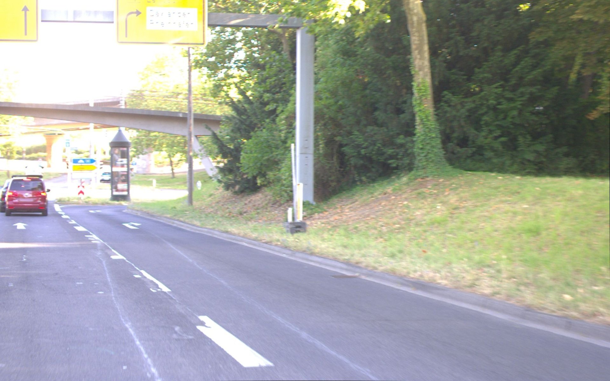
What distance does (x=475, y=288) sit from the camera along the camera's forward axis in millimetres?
14042

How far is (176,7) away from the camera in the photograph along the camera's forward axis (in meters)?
29.9

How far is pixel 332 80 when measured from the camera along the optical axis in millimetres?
34548

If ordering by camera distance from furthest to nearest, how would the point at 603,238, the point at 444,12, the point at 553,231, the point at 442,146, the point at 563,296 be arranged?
the point at 444,12 → the point at 442,146 → the point at 553,231 → the point at 603,238 → the point at 563,296

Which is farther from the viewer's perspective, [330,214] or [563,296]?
[330,214]

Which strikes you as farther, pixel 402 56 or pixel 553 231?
pixel 402 56

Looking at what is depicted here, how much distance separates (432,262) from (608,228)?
2.99m

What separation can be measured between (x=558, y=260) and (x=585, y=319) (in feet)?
15.2

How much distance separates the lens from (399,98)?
106ft

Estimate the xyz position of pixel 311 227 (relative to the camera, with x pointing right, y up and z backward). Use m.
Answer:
(0.20, -0.95, -25.51)

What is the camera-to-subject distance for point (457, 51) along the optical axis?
101 feet

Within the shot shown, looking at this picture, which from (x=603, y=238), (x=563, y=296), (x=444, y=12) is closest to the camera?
(x=563, y=296)

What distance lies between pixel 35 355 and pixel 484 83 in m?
22.9

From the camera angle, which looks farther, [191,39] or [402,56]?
[402,56]

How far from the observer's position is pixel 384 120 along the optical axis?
1378 inches

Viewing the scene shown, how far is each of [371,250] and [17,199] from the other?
28674 mm

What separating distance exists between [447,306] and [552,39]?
63.3ft

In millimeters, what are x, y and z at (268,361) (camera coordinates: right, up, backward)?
(-289, -1448, -9092)

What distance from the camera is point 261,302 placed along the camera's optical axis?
1357 centimetres

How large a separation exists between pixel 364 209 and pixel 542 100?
6.48 metres

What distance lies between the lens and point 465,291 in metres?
13.9

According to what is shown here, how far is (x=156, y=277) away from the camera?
55.1 ft

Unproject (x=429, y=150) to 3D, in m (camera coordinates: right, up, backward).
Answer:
(3.38, 0.96, -29.10)
